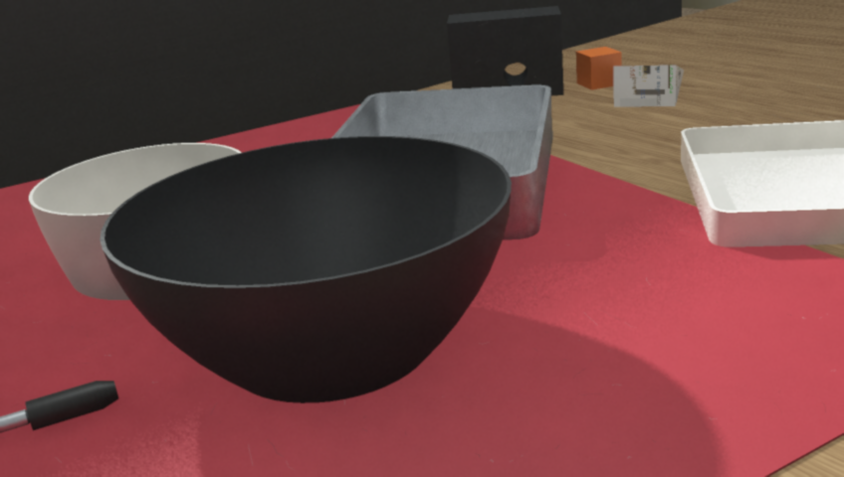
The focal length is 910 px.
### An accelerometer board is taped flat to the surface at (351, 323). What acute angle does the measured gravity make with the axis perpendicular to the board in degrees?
approximately 70°

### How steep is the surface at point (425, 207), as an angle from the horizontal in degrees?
approximately 63°

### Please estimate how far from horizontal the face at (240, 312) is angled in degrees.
approximately 78°

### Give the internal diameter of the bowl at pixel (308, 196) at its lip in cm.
approximately 16.8 centimeters

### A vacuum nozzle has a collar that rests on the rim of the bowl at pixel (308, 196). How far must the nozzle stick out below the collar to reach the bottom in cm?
approximately 6.4 centimeters

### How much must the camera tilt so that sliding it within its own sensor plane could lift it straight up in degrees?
approximately 23°

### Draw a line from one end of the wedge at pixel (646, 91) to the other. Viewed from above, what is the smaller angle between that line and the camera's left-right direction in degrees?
approximately 72°

